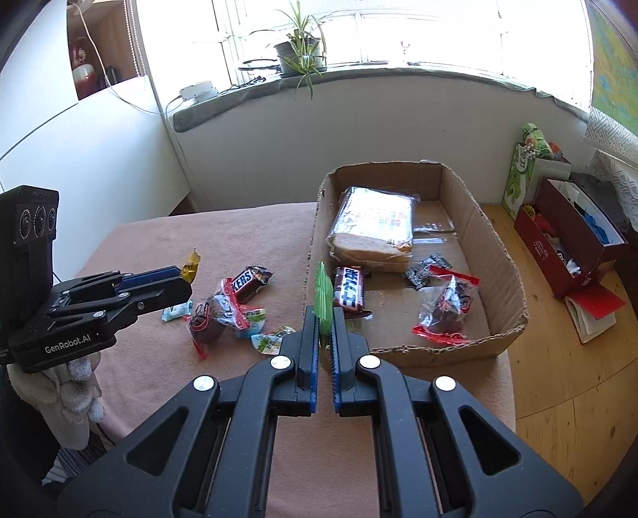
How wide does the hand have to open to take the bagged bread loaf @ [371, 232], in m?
0.083
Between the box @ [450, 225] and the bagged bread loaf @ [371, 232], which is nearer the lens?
bagged bread loaf
